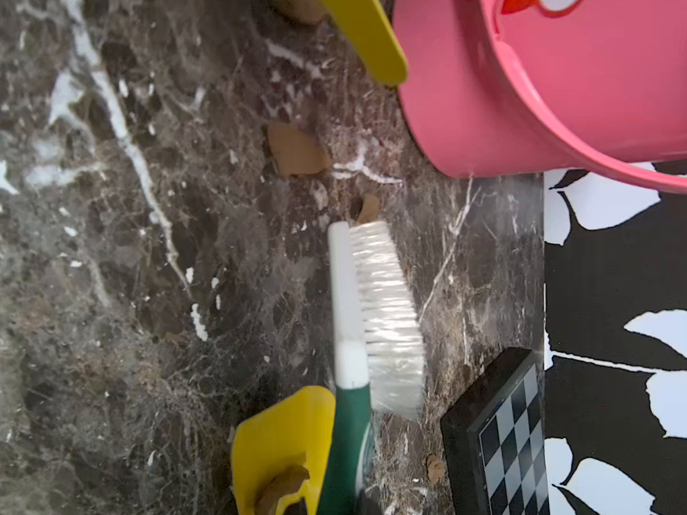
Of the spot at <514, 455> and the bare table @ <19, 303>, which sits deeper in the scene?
the spot at <514, 455>
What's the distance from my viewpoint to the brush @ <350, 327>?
11.8 cm
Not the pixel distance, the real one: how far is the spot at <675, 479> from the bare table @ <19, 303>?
64.8 cm
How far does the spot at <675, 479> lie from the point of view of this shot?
45.4 cm
